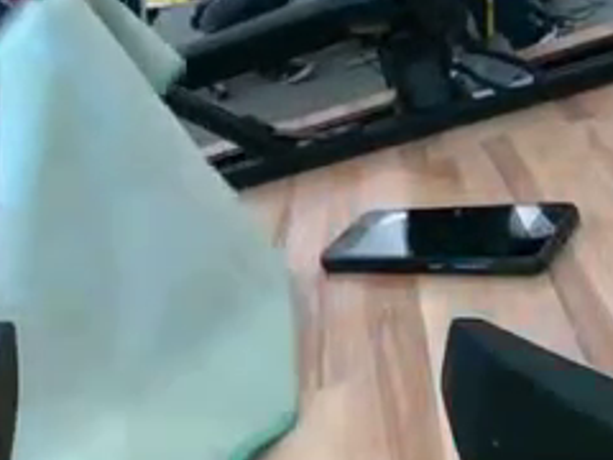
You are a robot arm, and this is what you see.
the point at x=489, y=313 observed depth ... 467 mm.
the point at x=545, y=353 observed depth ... 99 mm.
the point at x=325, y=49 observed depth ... 1104 mm.
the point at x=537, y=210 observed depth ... 546 mm.
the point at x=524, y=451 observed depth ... 92 mm.
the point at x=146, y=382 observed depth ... 400 mm.
